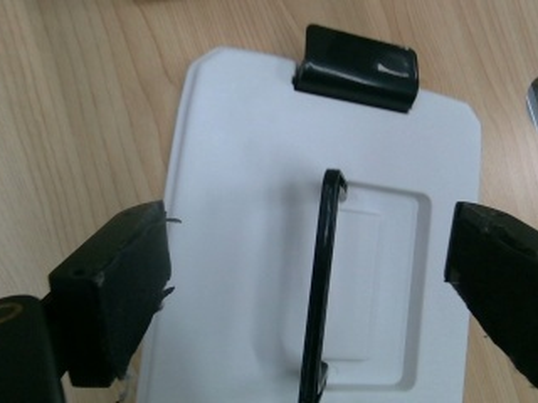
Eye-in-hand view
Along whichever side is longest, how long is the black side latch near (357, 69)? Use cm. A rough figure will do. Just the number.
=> 6
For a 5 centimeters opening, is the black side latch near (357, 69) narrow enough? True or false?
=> true
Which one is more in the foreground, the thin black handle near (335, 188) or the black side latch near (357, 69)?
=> thin black handle
